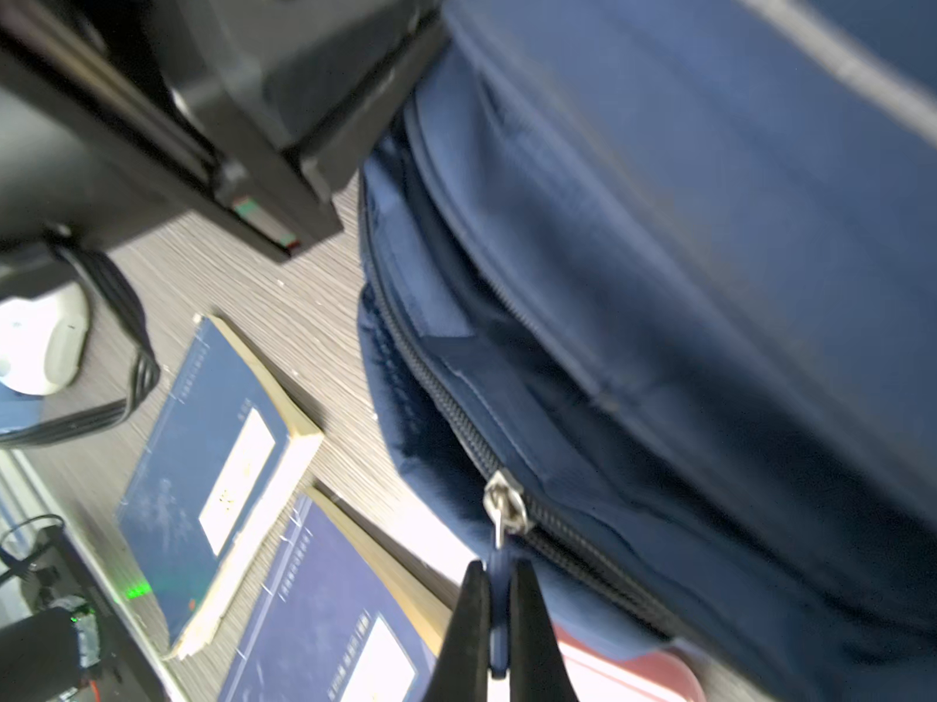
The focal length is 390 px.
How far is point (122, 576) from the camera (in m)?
0.329
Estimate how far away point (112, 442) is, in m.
0.339
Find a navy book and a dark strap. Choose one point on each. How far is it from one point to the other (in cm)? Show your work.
Navy book: at (233, 444), depth ≈ 26.0 cm
Dark strap: at (96, 271), depth ≈ 8.6 cm
Difference in the image plane ≈ 11.7 cm
Depth difference = 26.0 - 8.6 = 17.4 cm
Straight-line distance = √(difference in the image plane² + depth difference²) = √(11.7² + 17.4²) = 21.0 cm
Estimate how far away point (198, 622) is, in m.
0.264
